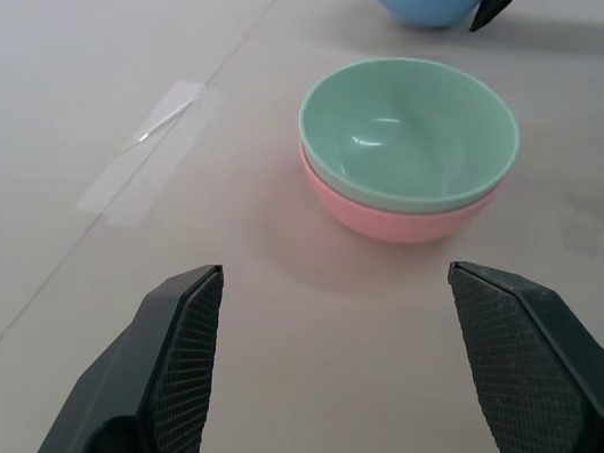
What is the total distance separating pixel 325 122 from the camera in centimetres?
32.0

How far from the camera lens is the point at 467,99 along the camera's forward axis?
1.002 feet

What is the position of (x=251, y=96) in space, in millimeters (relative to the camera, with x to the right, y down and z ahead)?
(-46, -119, 413)

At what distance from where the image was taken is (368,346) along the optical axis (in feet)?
0.82

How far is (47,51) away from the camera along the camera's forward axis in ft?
1.60

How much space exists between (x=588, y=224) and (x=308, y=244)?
191 mm

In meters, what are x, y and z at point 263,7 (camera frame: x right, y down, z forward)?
(-0.045, -0.252, 0.521)

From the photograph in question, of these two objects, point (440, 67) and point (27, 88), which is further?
point (27, 88)

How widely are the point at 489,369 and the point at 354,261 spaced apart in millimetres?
207

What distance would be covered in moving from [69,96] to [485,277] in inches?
17.81

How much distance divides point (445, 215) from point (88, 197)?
0.26 meters

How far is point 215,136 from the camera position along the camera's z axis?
0.38 m

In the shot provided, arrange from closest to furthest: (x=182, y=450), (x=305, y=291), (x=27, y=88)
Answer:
(x=182, y=450) < (x=305, y=291) < (x=27, y=88)

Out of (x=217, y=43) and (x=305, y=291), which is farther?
(x=217, y=43)

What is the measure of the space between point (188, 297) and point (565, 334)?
0.06m

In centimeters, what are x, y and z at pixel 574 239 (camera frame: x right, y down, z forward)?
(18.1, 0.8, 29.8)

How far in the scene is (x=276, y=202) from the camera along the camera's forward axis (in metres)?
0.33

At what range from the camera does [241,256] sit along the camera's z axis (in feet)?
0.98

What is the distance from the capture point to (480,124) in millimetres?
300

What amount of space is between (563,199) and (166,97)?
1.123ft

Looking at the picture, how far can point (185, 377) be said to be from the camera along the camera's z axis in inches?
2.83

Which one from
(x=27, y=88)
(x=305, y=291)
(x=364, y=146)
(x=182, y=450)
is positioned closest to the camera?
(x=182, y=450)
